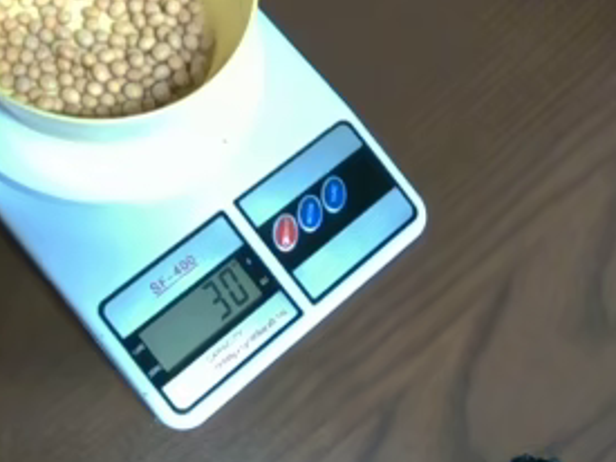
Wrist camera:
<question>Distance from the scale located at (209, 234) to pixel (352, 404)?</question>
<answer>9.5 cm</answer>
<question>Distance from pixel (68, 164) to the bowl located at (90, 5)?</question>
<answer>6.8 cm</answer>
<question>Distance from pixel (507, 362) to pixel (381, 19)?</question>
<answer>18.0 cm</answer>
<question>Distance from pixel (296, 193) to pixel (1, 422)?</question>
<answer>15.5 cm</answer>
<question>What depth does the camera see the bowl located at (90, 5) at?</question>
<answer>28.9 cm</answer>
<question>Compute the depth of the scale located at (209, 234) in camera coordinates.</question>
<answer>29.9 cm</answer>
